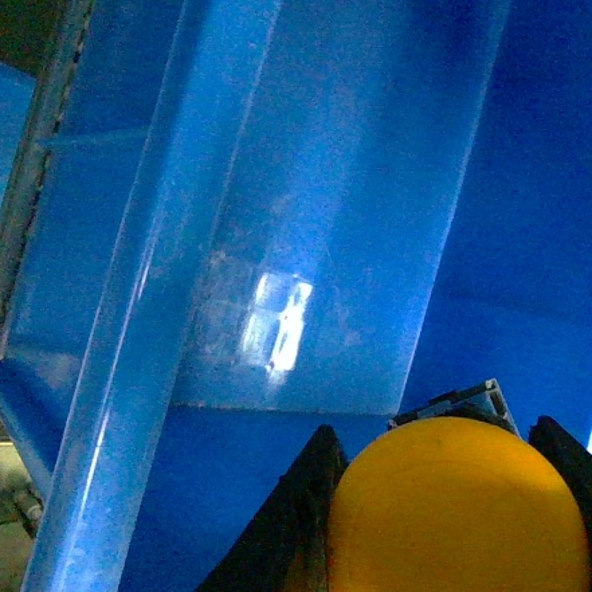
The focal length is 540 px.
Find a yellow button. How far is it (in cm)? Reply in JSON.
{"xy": [457, 541], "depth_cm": 7.2}
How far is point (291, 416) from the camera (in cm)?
37.3
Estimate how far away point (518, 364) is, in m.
0.42
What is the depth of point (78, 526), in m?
0.13
